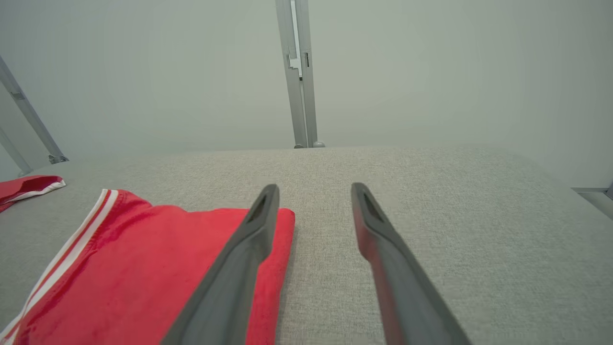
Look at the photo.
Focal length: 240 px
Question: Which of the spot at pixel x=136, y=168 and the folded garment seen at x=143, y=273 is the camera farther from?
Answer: spot at pixel x=136, y=168

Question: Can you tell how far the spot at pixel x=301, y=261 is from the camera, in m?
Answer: 0.229

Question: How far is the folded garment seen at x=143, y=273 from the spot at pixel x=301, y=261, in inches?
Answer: 5.5

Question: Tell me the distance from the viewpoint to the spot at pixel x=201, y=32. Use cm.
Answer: 62.9

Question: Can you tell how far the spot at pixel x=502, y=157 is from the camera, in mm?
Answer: 382

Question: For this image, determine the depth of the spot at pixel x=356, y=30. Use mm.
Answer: 587

